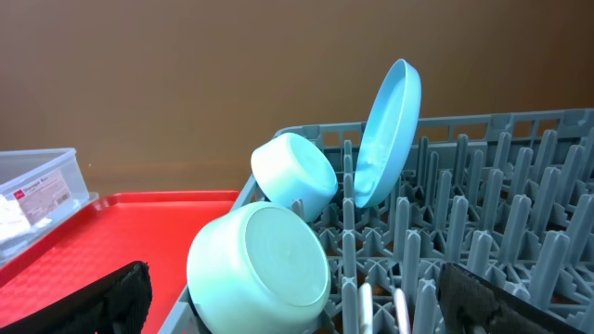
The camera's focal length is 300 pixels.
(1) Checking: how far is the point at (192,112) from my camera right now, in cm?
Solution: 64.9 cm
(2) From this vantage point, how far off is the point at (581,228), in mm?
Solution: 279 mm
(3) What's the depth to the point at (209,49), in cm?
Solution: 59.1 cm
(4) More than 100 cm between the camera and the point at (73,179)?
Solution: no
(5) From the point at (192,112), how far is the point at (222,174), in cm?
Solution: 15.9 cm
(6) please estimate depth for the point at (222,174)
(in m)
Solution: 0.606 m
